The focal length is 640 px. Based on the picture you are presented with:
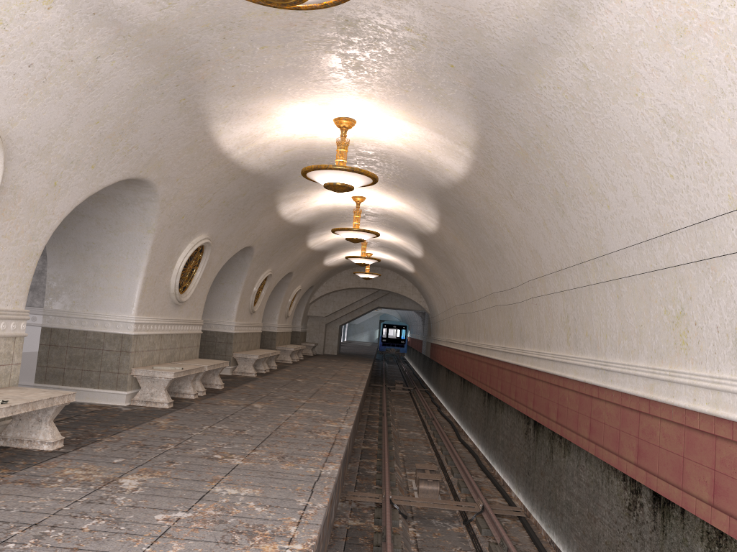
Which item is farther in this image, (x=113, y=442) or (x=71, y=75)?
(x=113, y=442)

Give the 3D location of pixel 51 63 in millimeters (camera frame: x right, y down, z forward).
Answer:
(-2411, -1617, 4854)

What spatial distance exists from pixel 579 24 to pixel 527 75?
3.38 ft

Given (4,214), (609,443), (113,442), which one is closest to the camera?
(4,214)

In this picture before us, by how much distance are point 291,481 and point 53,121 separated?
3.64 meters

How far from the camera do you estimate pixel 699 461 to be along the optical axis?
13.8ft

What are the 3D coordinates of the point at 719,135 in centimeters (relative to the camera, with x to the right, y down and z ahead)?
(196, -79, 357)

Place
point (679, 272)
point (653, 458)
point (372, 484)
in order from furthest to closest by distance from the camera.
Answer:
point (372, 484)
point (653, 458)
point (679, 272)

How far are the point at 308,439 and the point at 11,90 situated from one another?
15.2 ft

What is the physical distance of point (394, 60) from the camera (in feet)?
20.5

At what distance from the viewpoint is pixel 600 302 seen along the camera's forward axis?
243 inches

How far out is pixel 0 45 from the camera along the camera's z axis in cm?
436

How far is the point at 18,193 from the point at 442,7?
390 centimetres

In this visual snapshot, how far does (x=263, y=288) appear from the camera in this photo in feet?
55.7

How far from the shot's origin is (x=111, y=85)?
5607 millimetres

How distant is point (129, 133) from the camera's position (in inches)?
254

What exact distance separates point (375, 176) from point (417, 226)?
20.8ft

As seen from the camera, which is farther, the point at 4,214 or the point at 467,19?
the point at 4,214

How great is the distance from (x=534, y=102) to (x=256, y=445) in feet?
14.4

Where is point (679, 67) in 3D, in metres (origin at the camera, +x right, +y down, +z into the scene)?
(1.75, -1.18, 3.60)

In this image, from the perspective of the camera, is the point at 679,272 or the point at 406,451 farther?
the point at 406,451

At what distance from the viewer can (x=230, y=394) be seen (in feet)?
36.3

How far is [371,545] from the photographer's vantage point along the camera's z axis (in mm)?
6992
